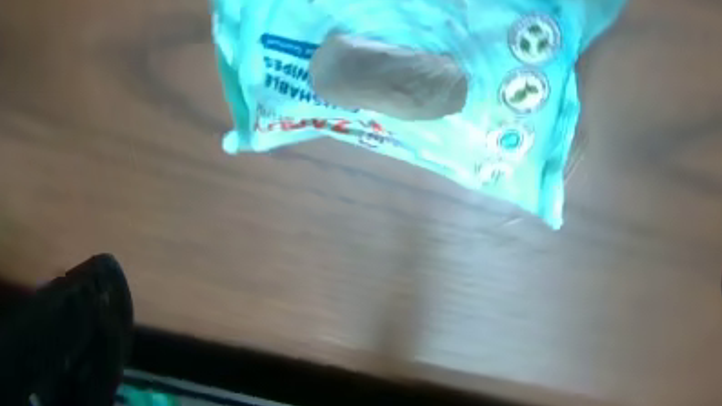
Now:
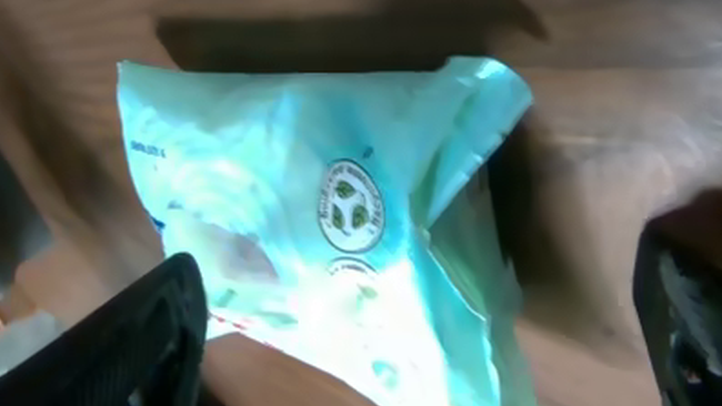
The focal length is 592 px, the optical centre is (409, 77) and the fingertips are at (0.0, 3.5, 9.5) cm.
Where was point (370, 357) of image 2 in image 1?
[503, 130]
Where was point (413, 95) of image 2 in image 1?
out of view
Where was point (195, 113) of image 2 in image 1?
out of view
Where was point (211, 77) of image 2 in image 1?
out of view
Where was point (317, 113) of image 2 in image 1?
out of view
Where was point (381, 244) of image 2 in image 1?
[554, 62]
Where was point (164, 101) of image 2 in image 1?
out of view
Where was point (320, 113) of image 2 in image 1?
out of view
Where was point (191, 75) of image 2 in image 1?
out of view
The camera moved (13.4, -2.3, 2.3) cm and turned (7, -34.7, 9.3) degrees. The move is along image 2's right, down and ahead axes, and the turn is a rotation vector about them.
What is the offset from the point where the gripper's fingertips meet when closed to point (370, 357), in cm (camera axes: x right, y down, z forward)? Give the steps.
In image 1: (503, 130)
Lens distortion: small
With the camera's turn undone = (503, 130) rotated by (-7, 34.7, -9.3) degrees = (1002, 180)
Disparity in x = 1002 − 370 = 632 px
Pixels from centre = 1002 − 409 = 593 px
Depth = (focal length × move right − pixels from centre × move ahead) ÷ disparity = (592 × 13.4 − 593 × 2.3) ÷ 632 = (7932.8 − 1363.9) ÷ 632 = 6568.9 ÷ 632 = 10.4 cm
Right of the camera = (x − centre x) × depth ÷ focal length = (370 − 409) × 10.4 ÷ 592 = -0.7 cm
Down from the camera = (y − centre y) × depth ÷ focal length = (357 − 77) × 10.4 ÷ 592 = 4.9 cm
From the fingertips = (right, down, depth) − fingertips = (-0.7, 4.9, 10.4) − (0.0, 3.5, 9.5) = (-0.7, 1.4, 0.9) cm
Would closing now pinch that exact spot? maybe
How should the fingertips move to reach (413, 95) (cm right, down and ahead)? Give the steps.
In image 1: out of view, so can't triangulate
Estimated depth ≈ 9.5 cm
Right of the camera = (x − centre x) × depth ÷ focal length = (413 − 409) × 9.5 ÷ 592 = 0.1 cm
Down from the camera = (y − centre y) × depth ÷ focal length = (95 − 77) × 9.5 ÷ 592 = 0.3 cm
From the fingertips = (right, down, depth) − fingertips = (0.1, 0.3, 9.5) − (0.0, 3.5, 9.5) = (0.1, -3.2, 0.0) cm
Would closing now pinch that exact spot? no
